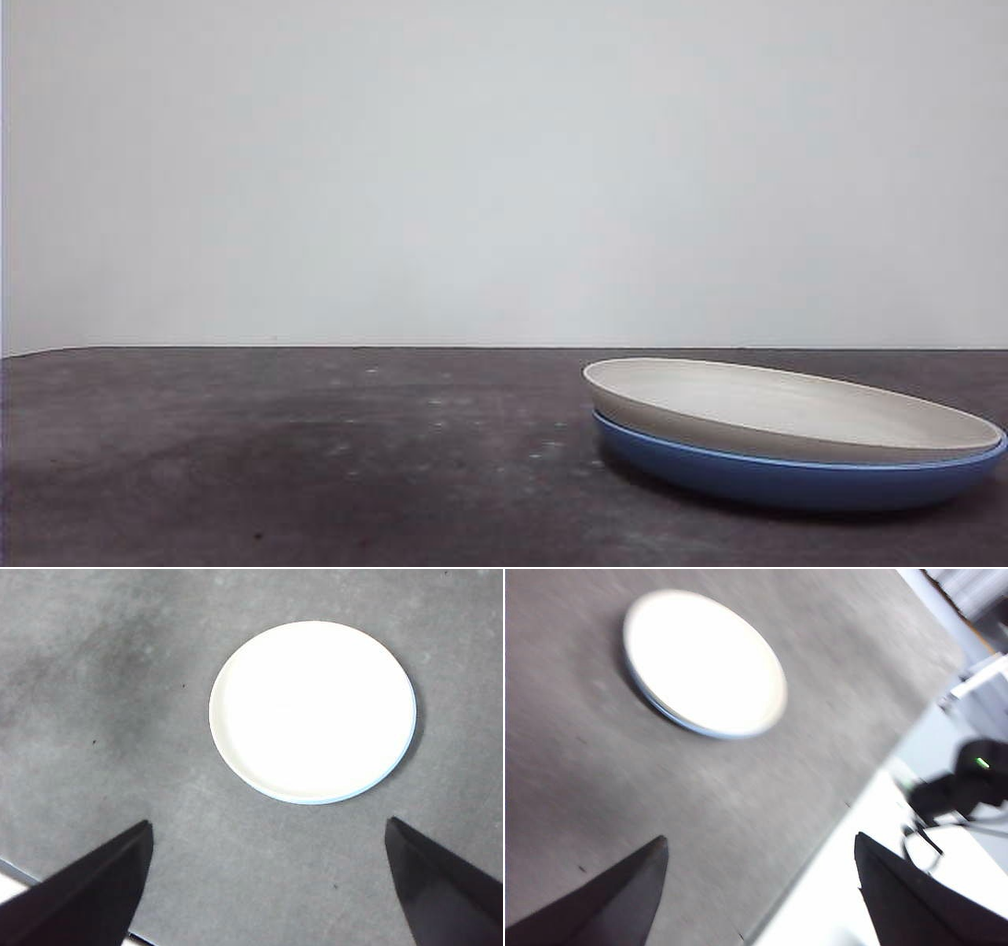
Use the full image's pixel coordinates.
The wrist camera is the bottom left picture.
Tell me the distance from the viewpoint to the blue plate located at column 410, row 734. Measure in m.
about 0.394 m
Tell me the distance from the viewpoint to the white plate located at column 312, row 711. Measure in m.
about 0.445 m
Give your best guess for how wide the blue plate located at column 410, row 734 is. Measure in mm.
about 214 mm
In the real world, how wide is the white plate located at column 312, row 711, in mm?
about 214 mm
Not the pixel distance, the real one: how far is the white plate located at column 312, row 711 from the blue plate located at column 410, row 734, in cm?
about 10.3 cm
